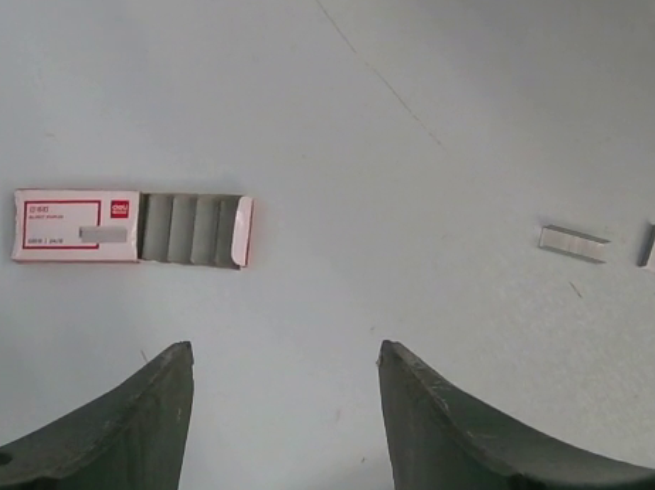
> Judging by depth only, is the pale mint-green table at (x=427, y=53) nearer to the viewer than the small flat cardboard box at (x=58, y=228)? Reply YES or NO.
NO
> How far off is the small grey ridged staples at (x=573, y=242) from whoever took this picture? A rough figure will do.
13 inches
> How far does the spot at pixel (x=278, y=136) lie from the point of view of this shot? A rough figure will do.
13 inches
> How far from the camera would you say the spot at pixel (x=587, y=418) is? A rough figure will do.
12 inches
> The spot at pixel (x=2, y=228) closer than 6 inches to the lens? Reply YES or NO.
NO
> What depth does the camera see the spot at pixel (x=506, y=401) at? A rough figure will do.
12 inches
